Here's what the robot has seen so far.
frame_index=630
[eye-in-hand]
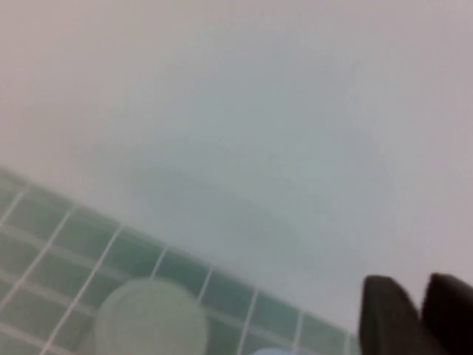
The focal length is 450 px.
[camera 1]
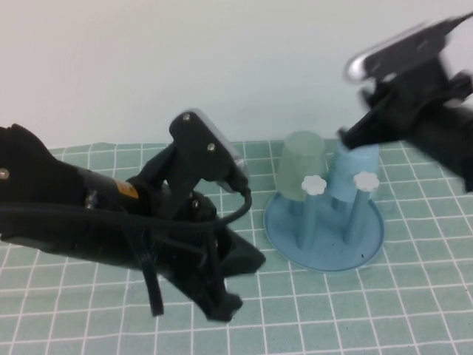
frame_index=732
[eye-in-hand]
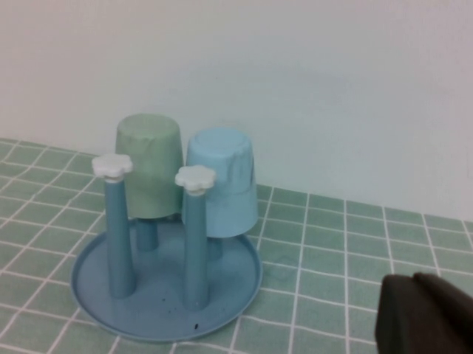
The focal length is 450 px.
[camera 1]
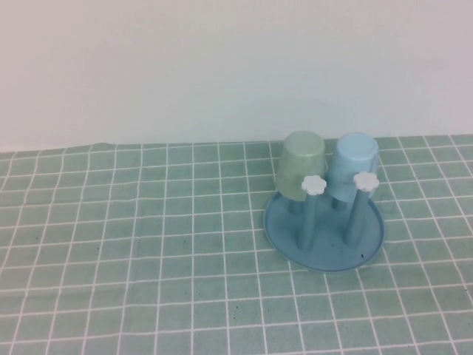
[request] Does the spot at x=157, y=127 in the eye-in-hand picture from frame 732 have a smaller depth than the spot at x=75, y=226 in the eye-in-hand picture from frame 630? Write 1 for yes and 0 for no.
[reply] 1
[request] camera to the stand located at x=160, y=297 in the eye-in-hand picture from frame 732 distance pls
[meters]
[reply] 0.349 metres
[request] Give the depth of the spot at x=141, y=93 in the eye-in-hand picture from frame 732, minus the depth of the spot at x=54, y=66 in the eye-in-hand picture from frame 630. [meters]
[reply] 0.165 metres
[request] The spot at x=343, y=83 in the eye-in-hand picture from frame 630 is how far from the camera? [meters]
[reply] 0.266 metres
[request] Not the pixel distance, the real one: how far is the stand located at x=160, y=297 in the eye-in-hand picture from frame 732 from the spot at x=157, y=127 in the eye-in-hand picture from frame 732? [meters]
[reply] 0.133 metres
